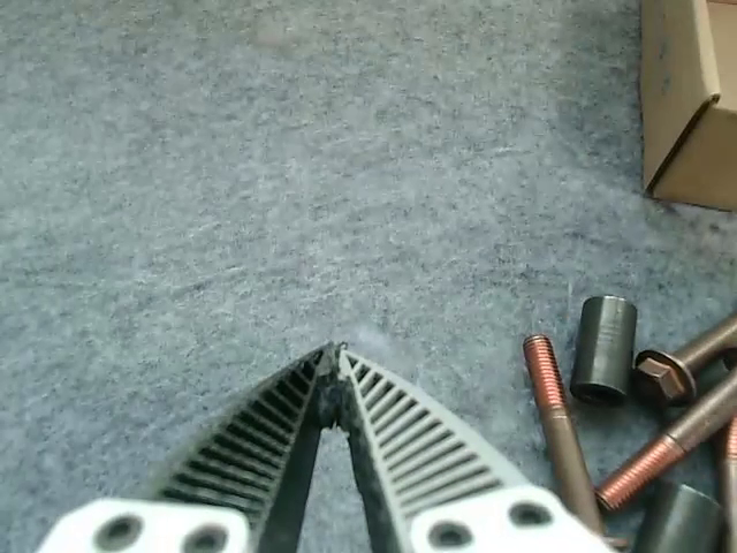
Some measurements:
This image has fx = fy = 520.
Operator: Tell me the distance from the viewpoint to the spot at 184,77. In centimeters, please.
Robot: 26.8 centimeters.
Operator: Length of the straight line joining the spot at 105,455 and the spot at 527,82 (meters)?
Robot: 0.242 meters.
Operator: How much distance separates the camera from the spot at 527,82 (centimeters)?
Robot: 25.7 centimeters.
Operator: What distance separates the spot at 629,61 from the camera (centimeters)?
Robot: 26.3 centimeters.
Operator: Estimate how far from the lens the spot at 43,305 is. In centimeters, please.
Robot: 20.2 centimeters.
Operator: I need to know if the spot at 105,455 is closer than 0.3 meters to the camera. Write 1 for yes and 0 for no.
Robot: 1
